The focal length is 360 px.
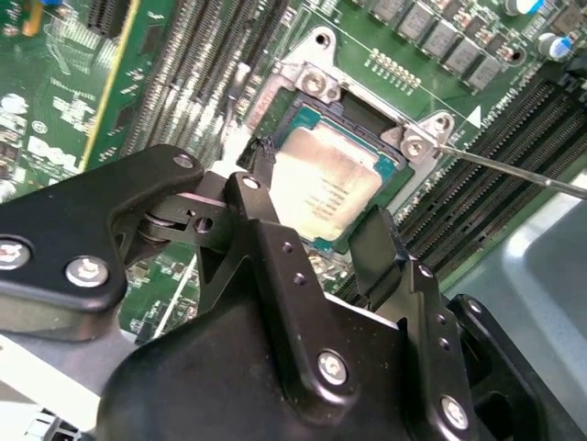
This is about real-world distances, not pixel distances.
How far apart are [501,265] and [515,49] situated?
0.093 meters

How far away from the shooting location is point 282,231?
9.2 centimetres

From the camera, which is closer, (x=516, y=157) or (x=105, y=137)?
(x=105, y=137)

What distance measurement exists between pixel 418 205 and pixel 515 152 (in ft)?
0.139

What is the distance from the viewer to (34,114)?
0.481ft

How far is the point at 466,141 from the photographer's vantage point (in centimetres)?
14.5

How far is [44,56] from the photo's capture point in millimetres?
135

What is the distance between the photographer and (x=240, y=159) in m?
0.152

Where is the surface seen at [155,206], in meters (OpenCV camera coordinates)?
(-0.038, -0.003, 0.100)

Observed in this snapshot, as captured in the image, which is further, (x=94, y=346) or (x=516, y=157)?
(x=516, y=157)

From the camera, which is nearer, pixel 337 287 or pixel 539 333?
pixel 539 333

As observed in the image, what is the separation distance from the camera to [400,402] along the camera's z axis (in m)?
0.074

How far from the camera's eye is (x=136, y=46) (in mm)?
108

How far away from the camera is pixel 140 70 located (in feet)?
0.399

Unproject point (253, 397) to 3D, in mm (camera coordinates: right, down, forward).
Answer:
(-6, 30, 60)

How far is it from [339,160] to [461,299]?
6.6cm

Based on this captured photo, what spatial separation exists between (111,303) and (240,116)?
9.8cm
